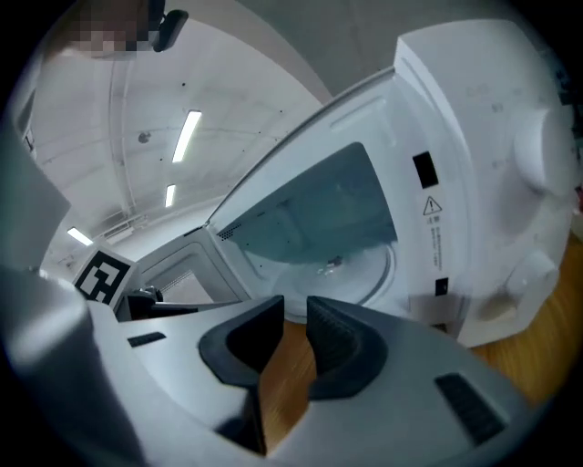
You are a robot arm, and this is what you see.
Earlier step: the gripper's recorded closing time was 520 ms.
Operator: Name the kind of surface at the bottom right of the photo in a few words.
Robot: A brown wooden surface
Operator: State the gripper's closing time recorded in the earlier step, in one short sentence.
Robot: The gripper's recorded closing time was 520 ms.
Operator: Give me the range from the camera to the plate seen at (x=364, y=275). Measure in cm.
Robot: 21.3
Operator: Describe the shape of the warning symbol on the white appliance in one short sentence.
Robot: The warning symbol is a triangle.
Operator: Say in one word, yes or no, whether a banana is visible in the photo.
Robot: No
